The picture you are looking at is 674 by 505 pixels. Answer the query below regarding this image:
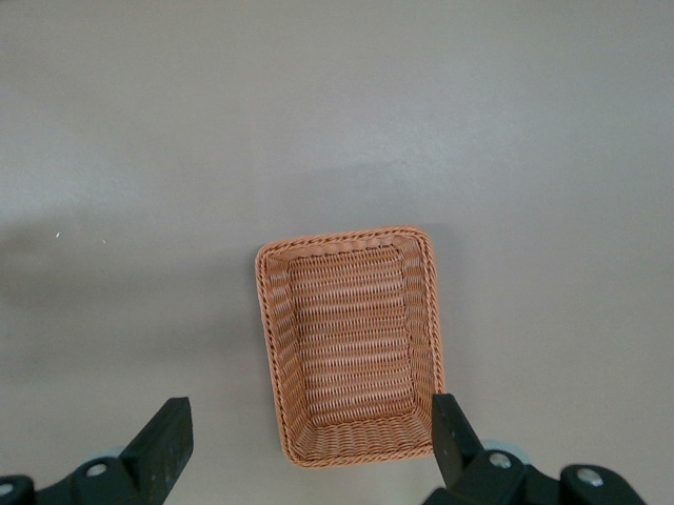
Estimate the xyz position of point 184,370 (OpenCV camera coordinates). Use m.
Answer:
(-0.245, 0.185, 0.643)

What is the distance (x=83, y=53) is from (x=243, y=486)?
71.1 cm

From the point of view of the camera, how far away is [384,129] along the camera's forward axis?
1.927 ft

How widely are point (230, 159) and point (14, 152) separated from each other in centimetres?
32.7

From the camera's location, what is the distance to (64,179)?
60.8cm

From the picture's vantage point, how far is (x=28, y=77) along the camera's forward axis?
0.589m

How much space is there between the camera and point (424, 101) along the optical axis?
0.580 metres

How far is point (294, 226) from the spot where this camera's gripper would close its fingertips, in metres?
0.461

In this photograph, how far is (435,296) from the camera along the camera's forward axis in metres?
0.554

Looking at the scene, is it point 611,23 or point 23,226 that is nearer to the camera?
point 611,23

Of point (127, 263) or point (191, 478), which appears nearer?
point (127, 263)

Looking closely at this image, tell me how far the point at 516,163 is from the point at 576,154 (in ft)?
0.285

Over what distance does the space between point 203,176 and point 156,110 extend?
4.54 inches

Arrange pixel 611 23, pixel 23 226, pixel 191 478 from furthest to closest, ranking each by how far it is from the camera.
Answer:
pixel 191 478 → pixel 23 226 → pixel 611 23

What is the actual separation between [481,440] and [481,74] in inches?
22.00

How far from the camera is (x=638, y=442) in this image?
0.641 metres

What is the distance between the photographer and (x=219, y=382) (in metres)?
0.644

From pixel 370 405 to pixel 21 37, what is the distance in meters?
0.750

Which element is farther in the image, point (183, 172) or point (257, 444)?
point (257, 444)

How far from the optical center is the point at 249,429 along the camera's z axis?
0.653 metres

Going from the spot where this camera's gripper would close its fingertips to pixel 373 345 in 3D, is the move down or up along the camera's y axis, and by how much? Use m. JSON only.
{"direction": "down", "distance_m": 0.081}

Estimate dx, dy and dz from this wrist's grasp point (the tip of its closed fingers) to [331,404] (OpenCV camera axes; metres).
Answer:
(-0.002, 0.178, 0.478)

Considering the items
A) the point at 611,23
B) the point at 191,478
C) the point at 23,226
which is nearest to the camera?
the point at 611,23

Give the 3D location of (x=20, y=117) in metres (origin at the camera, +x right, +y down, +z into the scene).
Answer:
(-0.472, -0.203, 0.597)

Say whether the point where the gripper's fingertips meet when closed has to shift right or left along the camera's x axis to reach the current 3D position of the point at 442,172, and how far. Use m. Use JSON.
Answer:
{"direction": "right", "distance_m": 0.161}

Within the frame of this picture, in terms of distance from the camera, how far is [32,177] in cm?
60.9

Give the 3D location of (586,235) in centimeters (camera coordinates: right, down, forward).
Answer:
(36.6, -2.8, 60.0)
